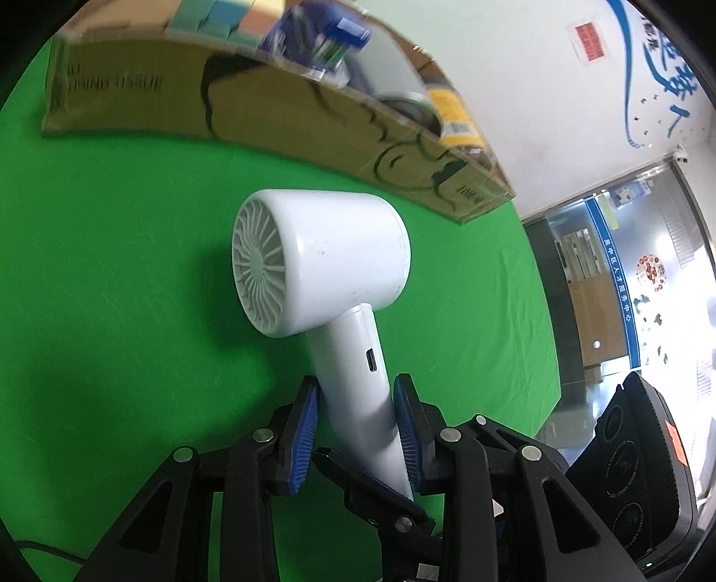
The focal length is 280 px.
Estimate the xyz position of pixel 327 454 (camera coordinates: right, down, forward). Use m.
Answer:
(-0.014, 0.063, 0.108)

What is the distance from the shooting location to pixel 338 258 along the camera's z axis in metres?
0.09

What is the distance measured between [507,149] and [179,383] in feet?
6.44

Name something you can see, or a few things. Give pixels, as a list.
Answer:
- green-covered bench (112, 268)

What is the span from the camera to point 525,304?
0.44m

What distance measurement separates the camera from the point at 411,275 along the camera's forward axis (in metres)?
0.23

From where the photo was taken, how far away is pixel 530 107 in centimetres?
98.3

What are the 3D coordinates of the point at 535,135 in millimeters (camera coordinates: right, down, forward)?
(1113, -1099, 1219)

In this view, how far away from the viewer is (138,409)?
0.09 m

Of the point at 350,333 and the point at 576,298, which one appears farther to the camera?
the point at 576,298

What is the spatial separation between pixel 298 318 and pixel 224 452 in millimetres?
53

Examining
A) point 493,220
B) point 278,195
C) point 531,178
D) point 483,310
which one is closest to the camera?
point 278,195

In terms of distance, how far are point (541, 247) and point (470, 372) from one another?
2.82m

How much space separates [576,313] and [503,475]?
9.312ft

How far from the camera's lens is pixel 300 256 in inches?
3.27

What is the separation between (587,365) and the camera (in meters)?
1.92

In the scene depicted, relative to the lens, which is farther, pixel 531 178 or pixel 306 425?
pixel 531 178

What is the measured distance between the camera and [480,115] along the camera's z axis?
109.9cm
